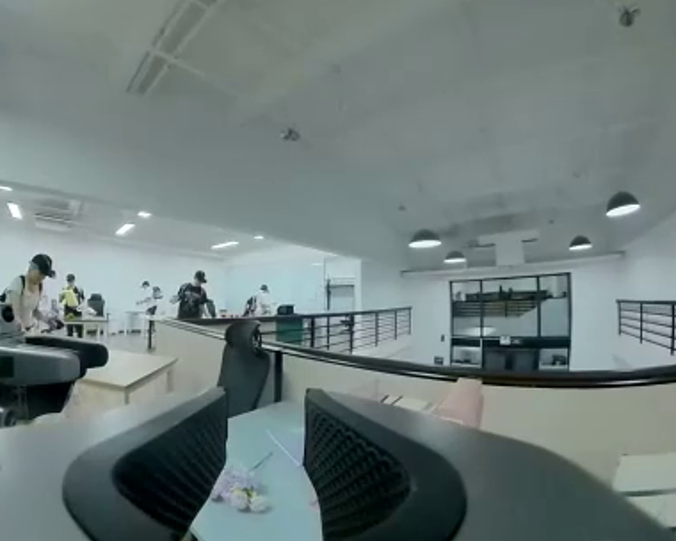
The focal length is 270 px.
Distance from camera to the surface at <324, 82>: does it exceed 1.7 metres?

yes

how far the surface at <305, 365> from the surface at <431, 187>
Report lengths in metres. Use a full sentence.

The direct distance between the surface at <305, 365> and the surface at <431, 187> works out to 4.452 metres.

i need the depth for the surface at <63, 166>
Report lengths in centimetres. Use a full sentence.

The surface at <63, 166> appears at a camera distance of 149.4 centimetres.

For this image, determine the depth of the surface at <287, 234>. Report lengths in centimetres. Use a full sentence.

The z-distance from the camera to the surface at <287, 234> is 375.6 centimetres.

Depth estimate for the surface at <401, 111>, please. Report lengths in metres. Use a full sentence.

The distance from the camera to the surface at <401, 111> is 3.085 metres.

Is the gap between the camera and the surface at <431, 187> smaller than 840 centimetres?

yes

